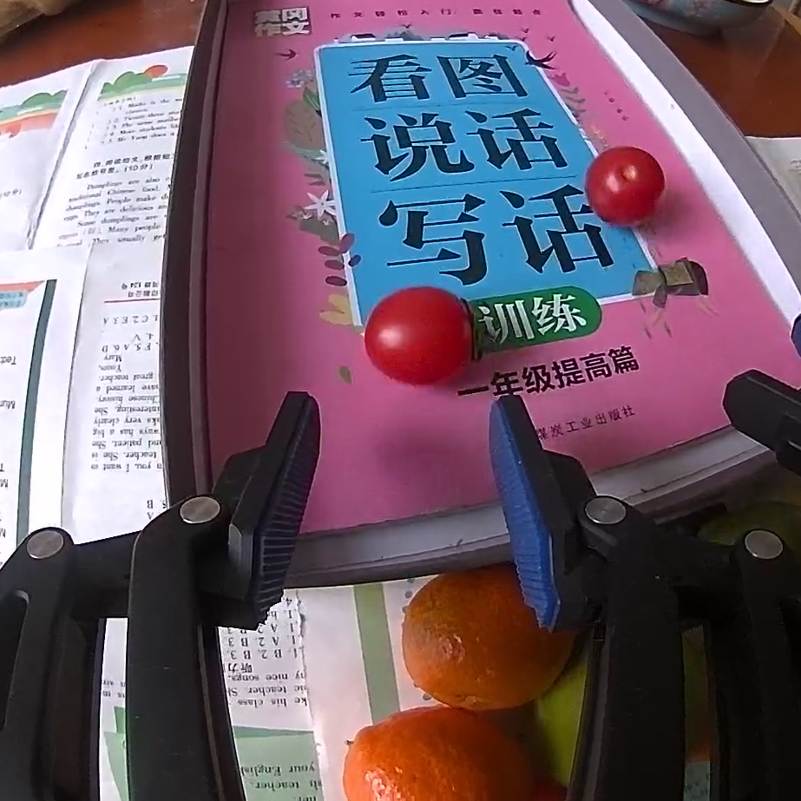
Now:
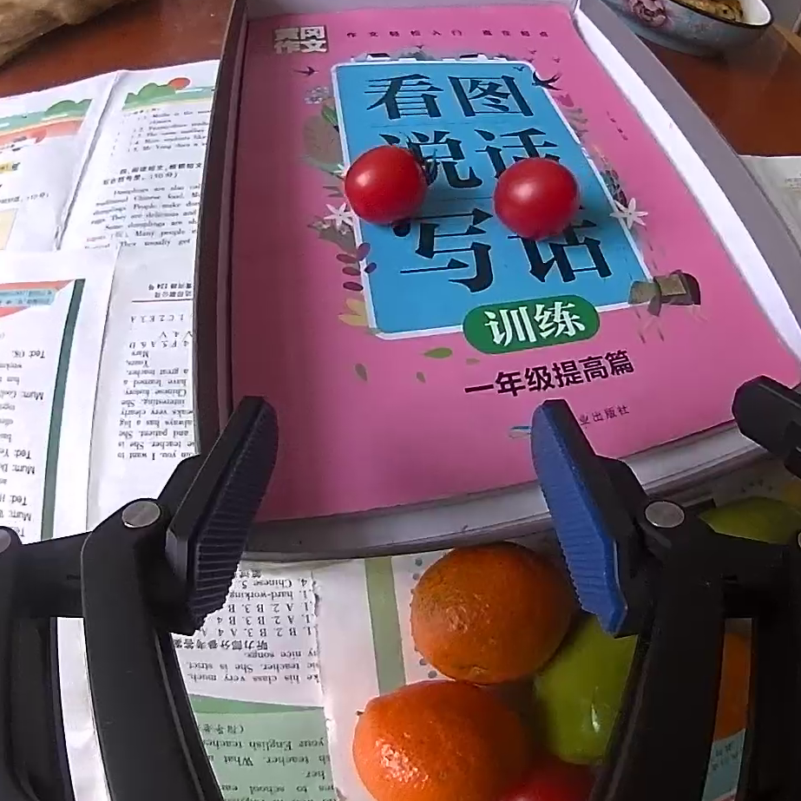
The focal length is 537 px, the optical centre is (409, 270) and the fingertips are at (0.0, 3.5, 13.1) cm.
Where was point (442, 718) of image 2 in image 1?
[436, 750]
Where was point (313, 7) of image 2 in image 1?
out of view
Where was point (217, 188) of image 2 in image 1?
[190, 179]
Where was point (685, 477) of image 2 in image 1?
[697, 482]
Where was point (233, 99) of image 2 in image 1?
[209, 84]
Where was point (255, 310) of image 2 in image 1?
[231, 308]
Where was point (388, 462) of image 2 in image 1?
[376, 472]
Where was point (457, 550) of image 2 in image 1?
[450, 574]
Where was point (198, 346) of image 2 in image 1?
[169, 349]
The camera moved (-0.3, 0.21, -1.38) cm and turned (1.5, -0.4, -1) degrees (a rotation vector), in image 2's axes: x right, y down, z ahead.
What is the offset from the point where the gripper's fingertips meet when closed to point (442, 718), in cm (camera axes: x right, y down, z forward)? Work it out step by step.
Same point in image 1: (436, 750)
Lens distortion: too large to triangulate
Estimated depth ≈ 9.0 cm
Right of the camera ≈ 0.8 cm
Down from the camera ≈ 10.2 cm
From the fingertips = (right, down, depth) - fingertips = (0.8, 10.2, 9.0) - (0.0, 3.5, 13.1) = (0.8, 6.7, -4.1) cm
Would closing now pinch that exact spot? no
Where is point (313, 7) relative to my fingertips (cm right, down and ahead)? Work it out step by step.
Same point in image 1: out of view, so can't triangulate
Estimated depth ≈ 29.8 cm
Right of the camera ≈ -5.9 cm
Down from the camera ≈ -16.2 cm
From the fingertips = (right, down, depth) - fingertips = (-5.9, -16.2, 29.8) - (0.0, 3.5, 13.1) = (-5.9, -19.7, 16.7) cm
Would closing now pinch that exact spot? no
